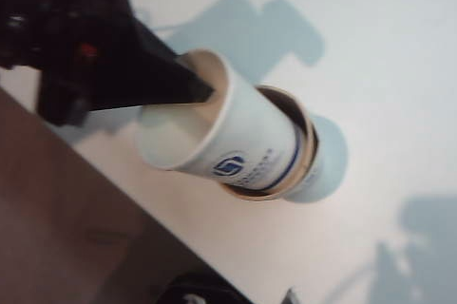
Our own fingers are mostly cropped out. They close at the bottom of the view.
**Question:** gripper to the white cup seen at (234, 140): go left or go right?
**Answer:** left

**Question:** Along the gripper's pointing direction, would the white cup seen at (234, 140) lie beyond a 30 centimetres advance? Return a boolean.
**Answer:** false

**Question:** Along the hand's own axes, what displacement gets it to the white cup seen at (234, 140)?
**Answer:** left 2.0 centimetres, down 3.9 centimetres, forward 12.7 centimetres

